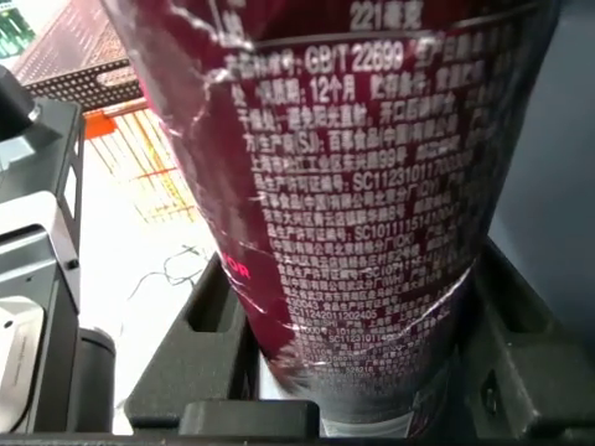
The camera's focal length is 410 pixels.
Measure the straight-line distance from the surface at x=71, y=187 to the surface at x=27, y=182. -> 4.0 cm
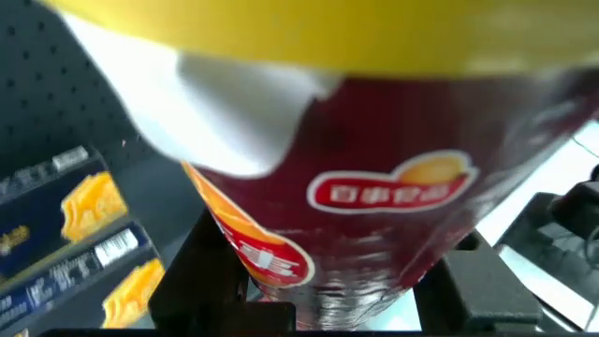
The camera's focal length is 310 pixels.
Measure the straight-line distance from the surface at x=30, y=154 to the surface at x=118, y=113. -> 10.7 cm
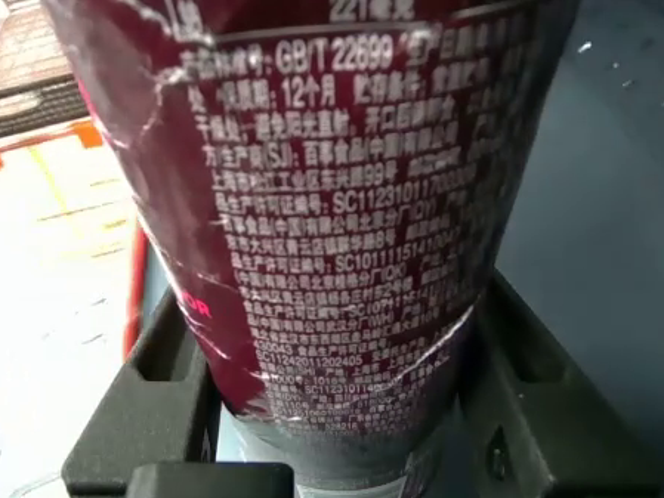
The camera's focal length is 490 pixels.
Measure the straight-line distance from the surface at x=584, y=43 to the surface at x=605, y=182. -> 11.1 cm
